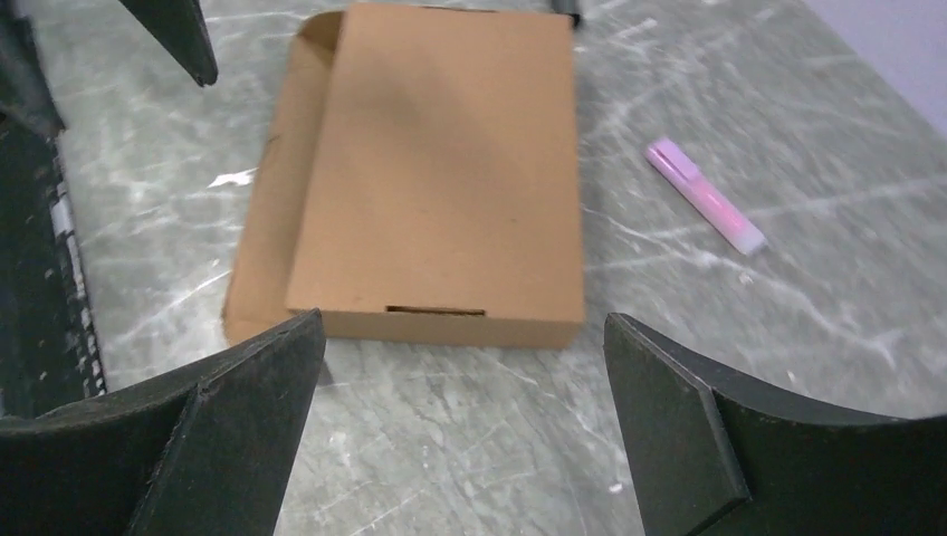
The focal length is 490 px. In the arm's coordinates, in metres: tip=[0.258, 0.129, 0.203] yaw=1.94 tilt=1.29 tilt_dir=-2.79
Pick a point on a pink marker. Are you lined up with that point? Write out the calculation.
Pink marker: pixel (666, 155)
Going straight down, the gripper lands at: (462, 410)
Error right in the picture: about 0.163 m
Error up in the picture: about 0.200 m
Picture right, in the arm's axes = (cos(yaw), sin(yaw)) = (cos(1.94), sin(1.94)) = (-0.361, 0.933)
Picture up, in the arm's axes = (-sin(yaw), cos(yaw)) = (-0.933, -0.361)
Move = error right * picture right + error up * picture up = 0.163 * (-0.361, 0.933) + 0.200 * (-0.933, -0.361) = (-0.245, 0.080) m
New position = tip + move = (0.258, 0.129) + (-0.245, 0.080) = (0.013, 0.209) m
Length of the move = sqrt((-0.245)^2 + 0.080^2) = 0.258 m
Lined up (within 0.02 m)? 0.258 >= 0.02, so no
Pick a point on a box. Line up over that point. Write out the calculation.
Box: pixel (436, 237)
Going straight down, the gripper lands at: (462, 410)
Error right in the picture: about -0.019 m
Error up in the picture: about 0.098 m
Picture right, in the arm's axes = (cos(yaw), sin(yaw)) = (cos(1.94), sin(1.94)) = (-0.361, 0.933)
Picture up, in the arm's axes = (-sin(yaw), cos(yaw)) = (-0.933, -0.361)
Move = error right * picture right + error up * picture up = -0.019 * (-0.361, 0.933) + 0.098 * (-0.933, -0.361) = (-0.085, -0.053) m
New position = tip + move = (0.258, 0.129) + (-0.085, -0.053) = (0.173, 0.076) m
Length of the move = sqrt((-0.085)^2 + (-0.053)^2) = 0.100 m
Lined up before moving (within 0.02 m)? 0.100 >= 0.02, so no
